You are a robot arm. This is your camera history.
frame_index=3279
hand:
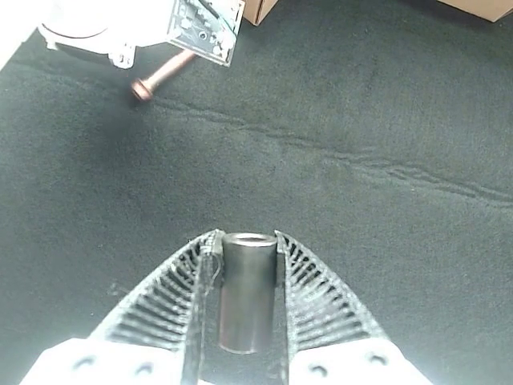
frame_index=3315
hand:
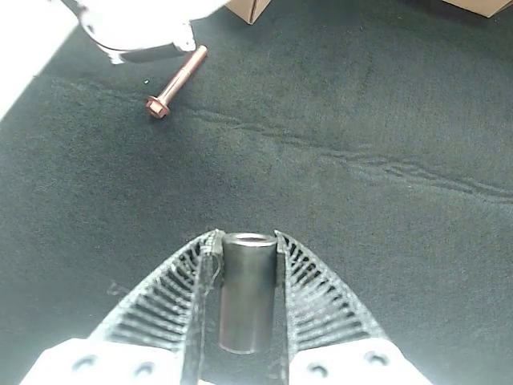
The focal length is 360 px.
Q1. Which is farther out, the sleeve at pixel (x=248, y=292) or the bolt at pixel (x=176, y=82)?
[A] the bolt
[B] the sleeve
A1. A

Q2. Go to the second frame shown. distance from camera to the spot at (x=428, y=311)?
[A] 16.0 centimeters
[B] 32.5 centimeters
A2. B

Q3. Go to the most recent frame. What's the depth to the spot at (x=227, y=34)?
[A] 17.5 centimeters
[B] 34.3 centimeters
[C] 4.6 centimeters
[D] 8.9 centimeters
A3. B

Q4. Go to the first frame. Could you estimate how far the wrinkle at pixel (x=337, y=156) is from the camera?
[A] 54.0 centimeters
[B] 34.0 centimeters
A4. B

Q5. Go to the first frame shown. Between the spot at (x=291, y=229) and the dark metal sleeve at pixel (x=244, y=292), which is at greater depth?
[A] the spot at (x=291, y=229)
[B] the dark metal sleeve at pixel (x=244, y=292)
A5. A

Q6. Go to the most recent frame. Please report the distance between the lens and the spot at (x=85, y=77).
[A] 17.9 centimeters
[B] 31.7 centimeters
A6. B

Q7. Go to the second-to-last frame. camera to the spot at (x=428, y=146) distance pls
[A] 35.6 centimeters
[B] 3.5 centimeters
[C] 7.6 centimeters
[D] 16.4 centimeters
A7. A

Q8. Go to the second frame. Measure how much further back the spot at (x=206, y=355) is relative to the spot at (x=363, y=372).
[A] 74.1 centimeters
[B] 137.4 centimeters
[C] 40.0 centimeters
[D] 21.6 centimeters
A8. D

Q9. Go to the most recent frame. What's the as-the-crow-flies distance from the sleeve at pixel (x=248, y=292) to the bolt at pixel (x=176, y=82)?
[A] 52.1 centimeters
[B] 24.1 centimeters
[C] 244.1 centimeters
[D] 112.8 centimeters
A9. B

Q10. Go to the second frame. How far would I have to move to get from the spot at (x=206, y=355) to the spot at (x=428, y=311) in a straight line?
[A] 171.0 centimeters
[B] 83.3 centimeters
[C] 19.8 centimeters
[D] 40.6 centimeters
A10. C

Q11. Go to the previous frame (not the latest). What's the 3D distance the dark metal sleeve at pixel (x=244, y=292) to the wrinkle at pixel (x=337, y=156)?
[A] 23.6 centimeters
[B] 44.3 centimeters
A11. A

